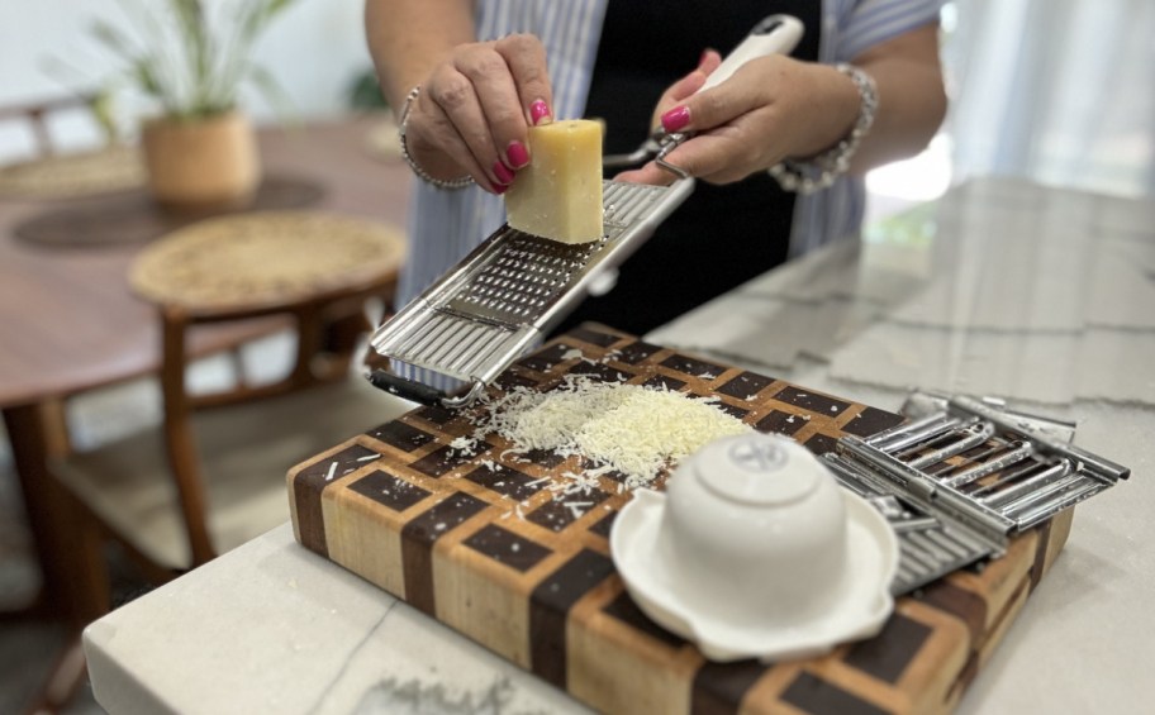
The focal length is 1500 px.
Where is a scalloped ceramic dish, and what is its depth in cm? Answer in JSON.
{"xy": [752, 637], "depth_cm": 72.2}
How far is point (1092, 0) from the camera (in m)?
2.33
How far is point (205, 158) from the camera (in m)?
1.99
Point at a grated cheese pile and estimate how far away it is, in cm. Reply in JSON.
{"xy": [608, 425], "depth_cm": 88.5}
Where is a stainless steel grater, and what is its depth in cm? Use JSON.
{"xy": [536, 273], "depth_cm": 95.6}
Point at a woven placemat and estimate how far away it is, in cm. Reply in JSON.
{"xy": [266, 260], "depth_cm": 170.3}
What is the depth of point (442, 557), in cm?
78.6
